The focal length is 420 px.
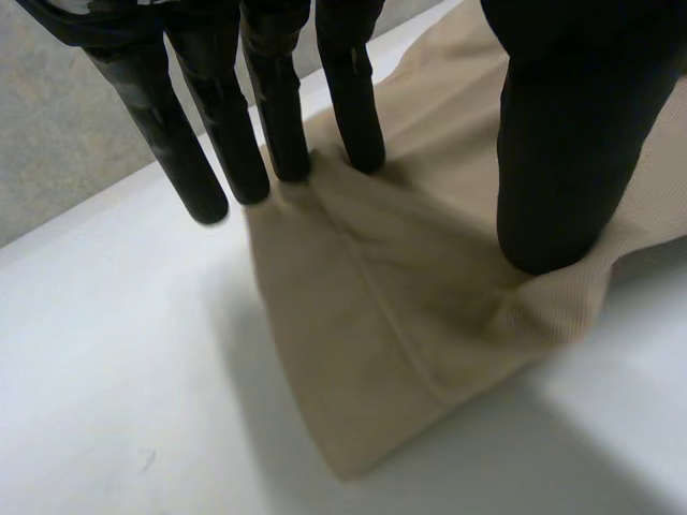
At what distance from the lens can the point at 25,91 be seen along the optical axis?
53.6cm

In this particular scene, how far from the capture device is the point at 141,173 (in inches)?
23.04

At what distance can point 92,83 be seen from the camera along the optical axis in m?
0.561

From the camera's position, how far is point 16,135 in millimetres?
549

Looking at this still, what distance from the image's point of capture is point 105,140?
59.2 centimetres

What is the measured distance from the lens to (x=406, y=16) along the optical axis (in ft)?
2.291

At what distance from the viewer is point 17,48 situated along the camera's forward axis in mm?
518

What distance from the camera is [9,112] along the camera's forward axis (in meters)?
0.537
